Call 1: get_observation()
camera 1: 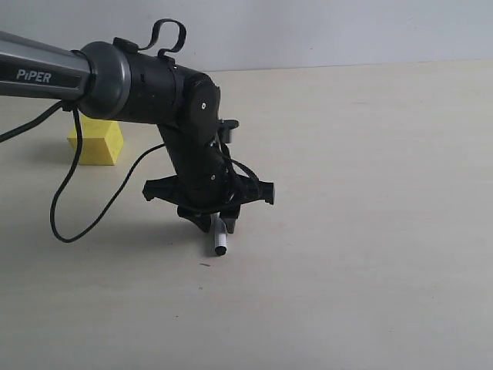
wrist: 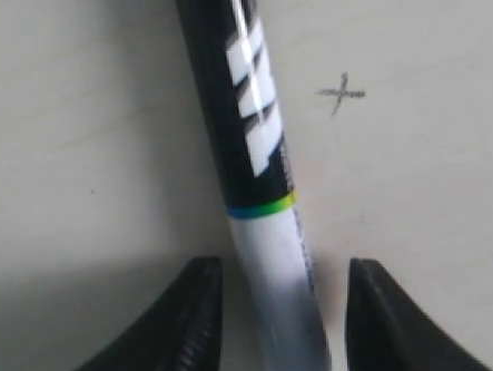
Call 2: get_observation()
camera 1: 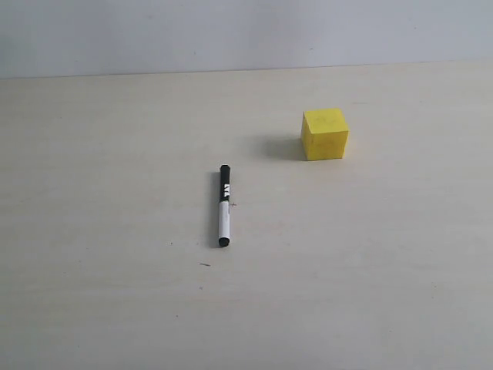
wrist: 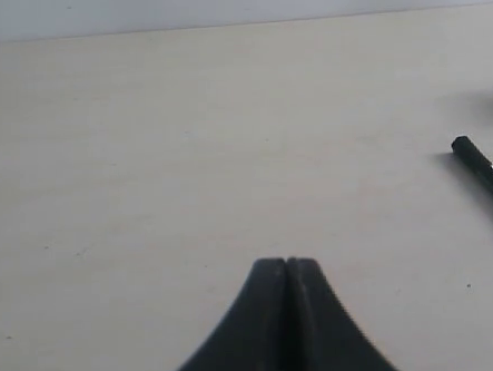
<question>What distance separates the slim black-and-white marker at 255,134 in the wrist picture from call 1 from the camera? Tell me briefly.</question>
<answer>Close to 4.0 in.</answer>
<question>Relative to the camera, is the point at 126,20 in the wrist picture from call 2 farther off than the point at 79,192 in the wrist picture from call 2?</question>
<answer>Yes.</answer>
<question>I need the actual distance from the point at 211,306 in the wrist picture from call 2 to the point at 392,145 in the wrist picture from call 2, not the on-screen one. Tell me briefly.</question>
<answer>They're about 8.7 in apart.</answer>
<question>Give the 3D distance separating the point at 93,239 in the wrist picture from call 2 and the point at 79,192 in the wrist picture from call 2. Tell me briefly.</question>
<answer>Estimated: 2.1 in.</answer>
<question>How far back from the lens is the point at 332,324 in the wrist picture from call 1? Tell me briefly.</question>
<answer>Close to 5.2 in.</answer>
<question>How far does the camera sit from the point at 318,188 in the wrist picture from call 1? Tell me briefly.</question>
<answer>The camera is 4.8 in from the point at 318,188 in the wrist picture from call 1.</answer>
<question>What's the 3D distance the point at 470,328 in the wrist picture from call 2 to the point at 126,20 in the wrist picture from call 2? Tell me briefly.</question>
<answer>Around 20.1 in, point to point.</answer>
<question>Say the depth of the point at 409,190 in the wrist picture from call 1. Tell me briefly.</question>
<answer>4.8 in, roughly.</answer>
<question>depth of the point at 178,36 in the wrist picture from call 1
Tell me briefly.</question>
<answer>Roughly 4.3 in from the viewpoint.</answer>
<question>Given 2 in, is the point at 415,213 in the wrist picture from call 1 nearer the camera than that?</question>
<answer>No.</answer>
